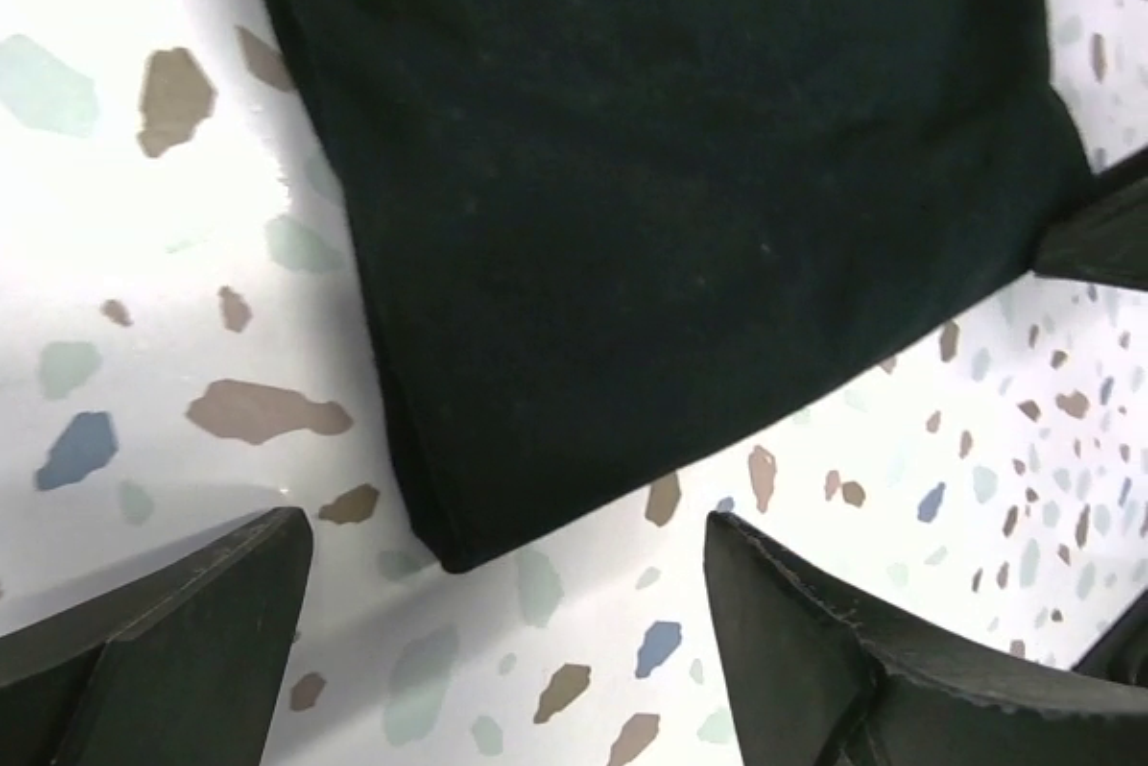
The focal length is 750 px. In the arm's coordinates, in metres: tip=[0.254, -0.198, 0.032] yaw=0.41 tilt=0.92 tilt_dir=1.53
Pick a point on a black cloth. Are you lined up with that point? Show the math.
Black cloth: pixel (669, 181)
Where the gripper would land if it went straight down: (484, 519)
Gap right in the image ≈ 0.050 m
Gap up in the image ≈ 0.077 m
Image right, in the arm's axes = (cos(yaw), sin(yaw)) = (cos(0.41), sin(0.41)) = (0.917, 0.399)
Image up, in the arm's axes = (-sin(yaw), cos(yaw)) = (-0.399, 0.917)
Move = gap right · image right + gap up · image up = 0.050 · (0.917, 0.399) + 0.077 · (-0.399, 0.917) = (0.015, 0.091) m
Target = tip + move = (0.254, -0.198) + (0.015, 0.091) = (0.269, -0.107) m
Length of the move = √(0.015² + 0.091²) = 0.092 m
Lined up (within 0.02 m)? 0.092 ≥ 0.02, so no
